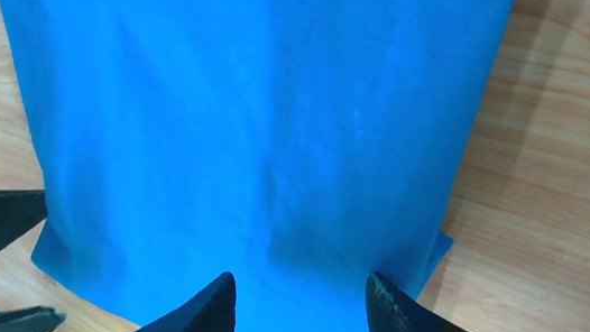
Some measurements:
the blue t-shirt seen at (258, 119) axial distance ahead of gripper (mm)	39
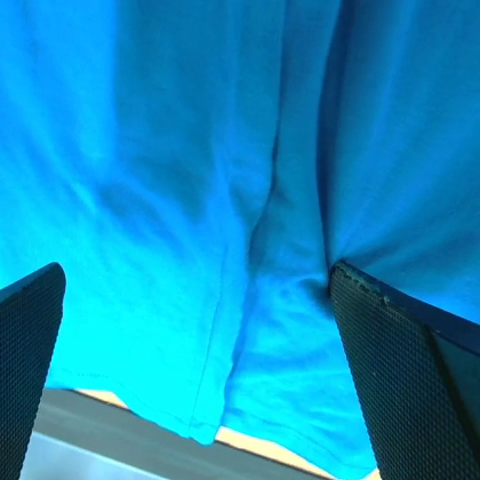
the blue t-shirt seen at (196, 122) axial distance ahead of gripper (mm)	12
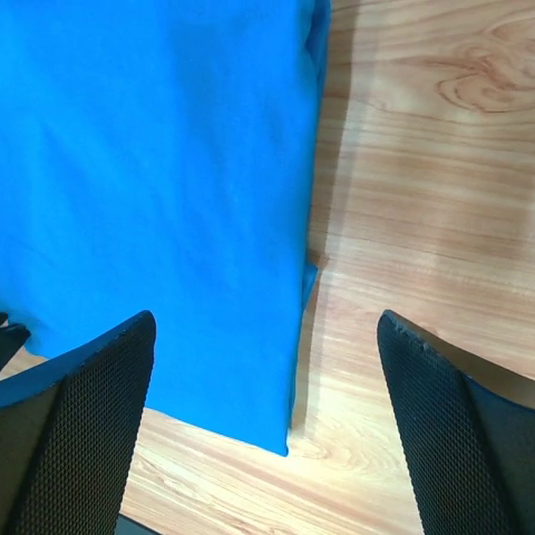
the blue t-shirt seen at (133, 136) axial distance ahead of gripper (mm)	77
